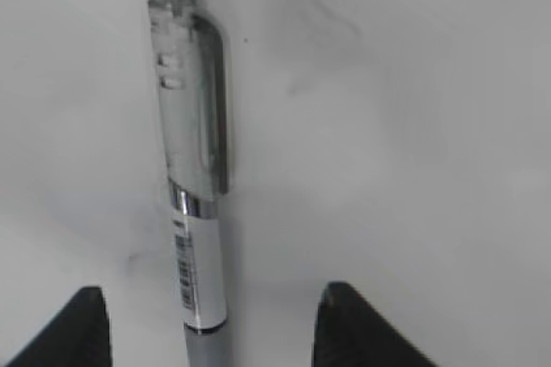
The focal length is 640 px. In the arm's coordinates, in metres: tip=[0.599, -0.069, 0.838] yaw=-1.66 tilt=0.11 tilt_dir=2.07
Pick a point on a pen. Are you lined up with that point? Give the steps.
Pen: pixel (188, 43)
Where the gripper would land: (219, 201)
Error right in the picture ≈ -0.007 m
Error up in the picture ≈ 0.037 m
Picture right, in the arm's axes = (cos(yaw), sin(yaw)) = (cos(-1.66), sin(-1.66)) = (-0.089, -0.996)
Picture up, in the arm's axes = (-sin(yaw), cos(yaw)) = (0.996, -0.089)
Move = error right × picture right + error up × picture up = -0.007 × (-0.089, -0.996) + 0.037 × (0.996, -0.089) = (0.037, 0.004) m
New position = tip + move = (0.599, -0.069) + (0.037, 0.004) = (0.636, -0.065) m
Length of the move = √(0.037² + 0.004²) = 0.037 m
Lined up (within 0.02 m)? 0.037 ≥ 0.02, so no
